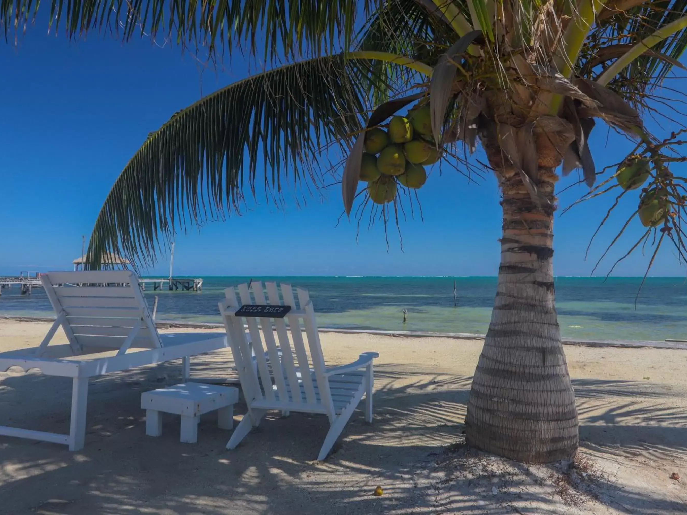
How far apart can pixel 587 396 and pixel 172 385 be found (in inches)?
146

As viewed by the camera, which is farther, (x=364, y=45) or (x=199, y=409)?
(x=364, y=45)

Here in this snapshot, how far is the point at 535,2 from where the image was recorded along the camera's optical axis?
2016mm

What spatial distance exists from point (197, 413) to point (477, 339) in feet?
18.8

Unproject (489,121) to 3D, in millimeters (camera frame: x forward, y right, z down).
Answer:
(2521, 722, -672)

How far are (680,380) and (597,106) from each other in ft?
13.2

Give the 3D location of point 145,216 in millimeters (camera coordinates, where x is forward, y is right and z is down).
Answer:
(4282, -1651, -338)

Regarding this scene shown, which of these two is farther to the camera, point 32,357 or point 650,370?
point 650,370

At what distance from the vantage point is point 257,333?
10.3ft

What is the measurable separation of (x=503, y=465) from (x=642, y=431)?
5.14 feet

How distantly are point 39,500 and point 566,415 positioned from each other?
2596mm

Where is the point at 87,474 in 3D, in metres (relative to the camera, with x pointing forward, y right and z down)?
(2.74, -1.36, 1.15)

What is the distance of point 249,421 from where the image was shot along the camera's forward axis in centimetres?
324

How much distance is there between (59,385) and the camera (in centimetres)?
484

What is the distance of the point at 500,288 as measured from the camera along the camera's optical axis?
2.70 metres

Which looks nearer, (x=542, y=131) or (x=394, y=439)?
(x=542, y=131)

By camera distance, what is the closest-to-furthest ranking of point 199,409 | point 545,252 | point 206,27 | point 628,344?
point 206,27 < point 545,252 < point 199,409 < point 628,344

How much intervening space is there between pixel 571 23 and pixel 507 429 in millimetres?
1986

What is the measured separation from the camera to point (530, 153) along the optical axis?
2.39 meters

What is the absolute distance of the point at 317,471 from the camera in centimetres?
278

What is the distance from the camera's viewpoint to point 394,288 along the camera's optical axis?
68.8 m

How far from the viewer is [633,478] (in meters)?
2.63

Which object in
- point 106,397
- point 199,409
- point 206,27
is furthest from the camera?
point 106,397
